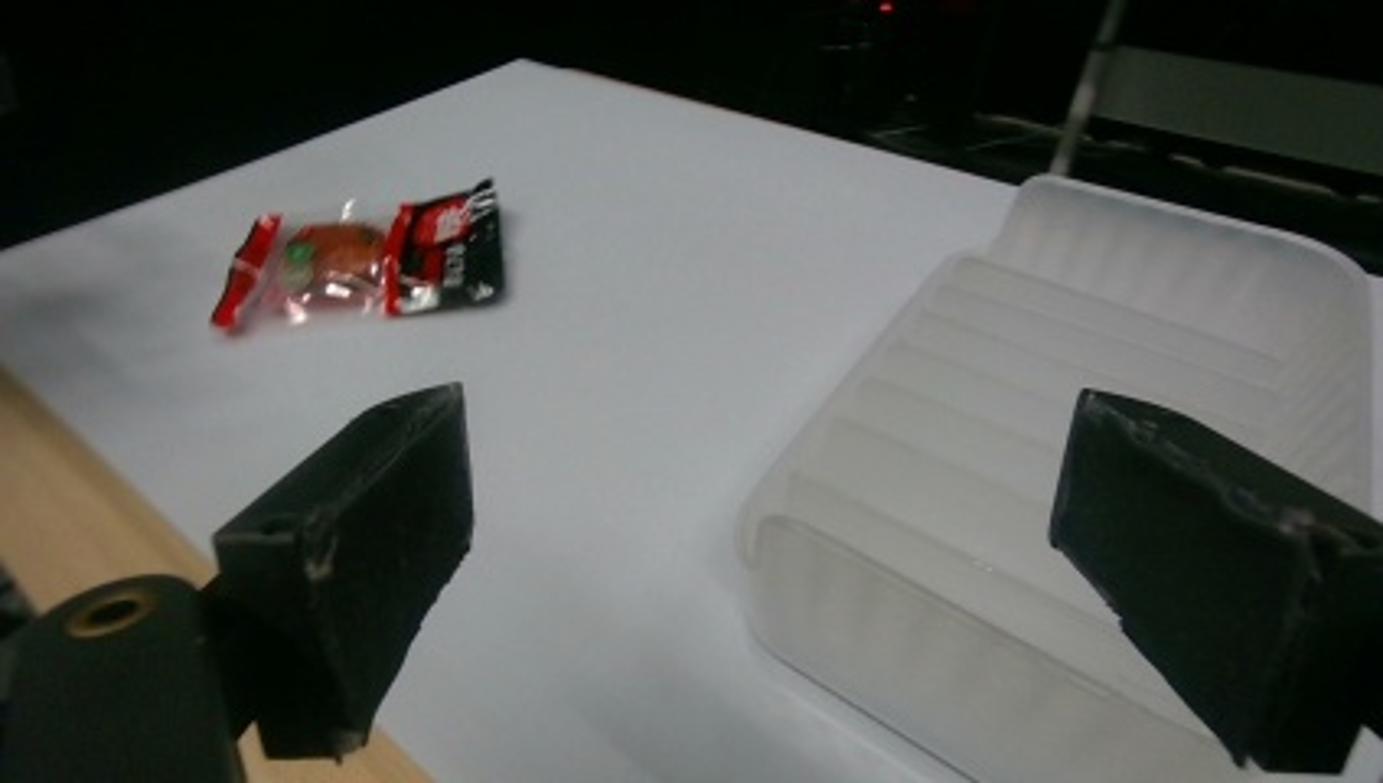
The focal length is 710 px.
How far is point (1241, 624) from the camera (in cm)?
6.6
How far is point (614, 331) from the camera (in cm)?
38.7
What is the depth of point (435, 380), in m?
0.362
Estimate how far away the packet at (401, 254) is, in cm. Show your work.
Real span ≈ 15.5 cm
Opposite edges: (226, 281), (501, 239)
Span in the image = √((501 − 226)² + (281 − 239)²) = 278 px
Depth = focal length × real span ÷ span in the image = 710 × 15.5 ÷ 278 = 39.6 cm
